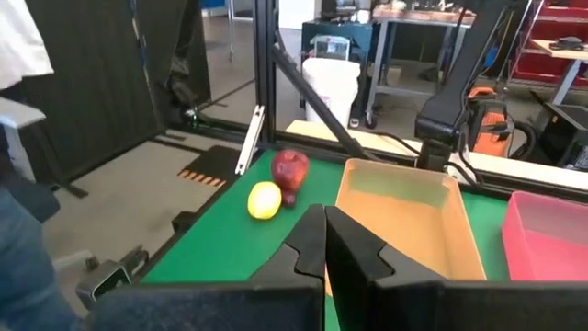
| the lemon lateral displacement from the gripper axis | 6.1 centimeters to the left |
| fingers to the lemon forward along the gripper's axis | 33.0 centimeters |
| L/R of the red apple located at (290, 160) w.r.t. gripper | left |
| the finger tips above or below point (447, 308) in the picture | above |
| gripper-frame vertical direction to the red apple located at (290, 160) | down |
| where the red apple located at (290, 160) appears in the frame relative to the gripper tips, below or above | above |
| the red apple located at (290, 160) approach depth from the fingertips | 39.2 centimeters |
